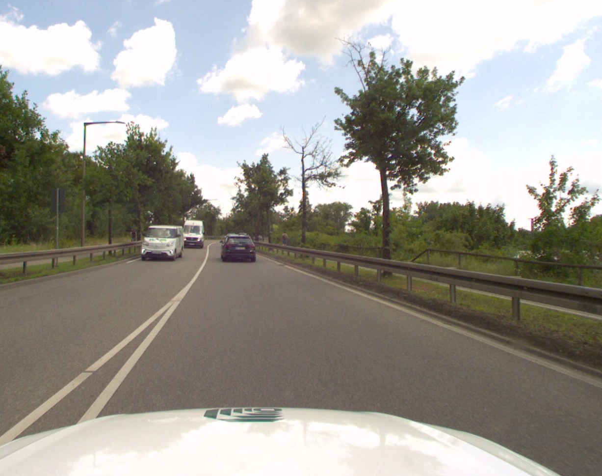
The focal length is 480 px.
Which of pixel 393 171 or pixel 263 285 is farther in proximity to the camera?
pixel 393 171

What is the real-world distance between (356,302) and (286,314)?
2064mm

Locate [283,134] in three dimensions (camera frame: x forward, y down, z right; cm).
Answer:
(2623, -562, -107)

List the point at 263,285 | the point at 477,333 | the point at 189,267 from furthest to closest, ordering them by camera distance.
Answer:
the point at 189,267
the point at 263,285
the point at 477,333

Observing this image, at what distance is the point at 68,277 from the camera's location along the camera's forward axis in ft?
49.7

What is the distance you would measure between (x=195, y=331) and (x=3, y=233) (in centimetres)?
2708

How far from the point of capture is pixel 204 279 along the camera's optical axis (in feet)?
48.6

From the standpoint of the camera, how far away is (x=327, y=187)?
81.8ft

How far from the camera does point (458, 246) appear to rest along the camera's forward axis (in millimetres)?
19589

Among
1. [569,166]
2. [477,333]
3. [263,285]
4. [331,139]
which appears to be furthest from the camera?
[331,139]

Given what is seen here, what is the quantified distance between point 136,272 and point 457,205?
1727 cm

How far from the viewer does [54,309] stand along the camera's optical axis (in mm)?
8943

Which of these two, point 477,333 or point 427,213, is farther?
point 427,213

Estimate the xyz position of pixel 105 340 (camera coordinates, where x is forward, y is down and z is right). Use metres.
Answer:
(6.42, 1.42, -2.77)

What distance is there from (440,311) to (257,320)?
131 inches

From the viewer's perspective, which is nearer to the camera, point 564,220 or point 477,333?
point 477,333

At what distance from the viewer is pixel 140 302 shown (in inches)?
395

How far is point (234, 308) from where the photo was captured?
30.5ft

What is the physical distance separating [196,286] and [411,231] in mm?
17394

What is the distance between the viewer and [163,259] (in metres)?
24.9

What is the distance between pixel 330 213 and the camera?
68.9 m

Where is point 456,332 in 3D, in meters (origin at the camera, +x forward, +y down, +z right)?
(7.49, 1.38, 2.25)

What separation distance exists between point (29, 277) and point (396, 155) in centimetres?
1191
